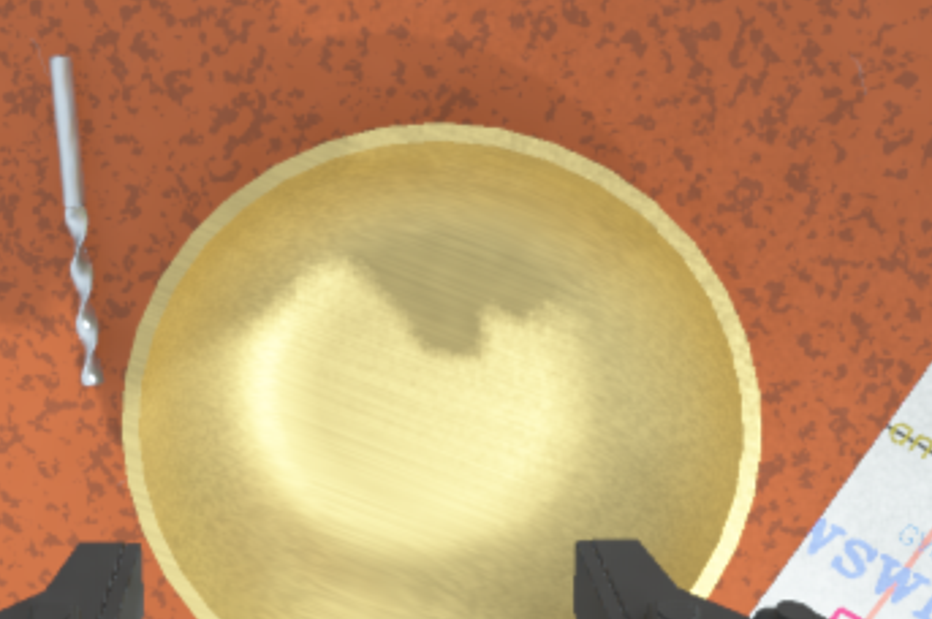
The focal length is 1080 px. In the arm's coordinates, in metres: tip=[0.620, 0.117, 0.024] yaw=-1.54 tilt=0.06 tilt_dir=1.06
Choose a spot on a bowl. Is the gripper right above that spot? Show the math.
Bowl: pixel (433, 403)
Spot straight below the gripper: (364, 439)
Gap right in the picture ≈ 0.013 m
Gap up in the picture ≈ 0.009 m
Picture right, in the arm's axes = (cos(yaw), sin(yaw)) = (cos(-1.54), sin(-1.54)) = (0.031, -1.000)
Picture up, in the arm's axes = (-sin(yaw), cos(yaw)) = (1.000, 0.031)
Move = gap right × picture right + gap up × picture up = 0.013 × (0.031, -1.000) + 0.009 × (1.000, 0.031) = (0.009, -0.013) m
Goal = tip + move = (0.620, 0.117) + (0.009, -0.013) = (0.629, 0.104) m
Length of the move = √(0.009² + (-0.013)²) = 0.016 m
Lined up (within 0.02 m)? 0.016 < 0.02, so yes
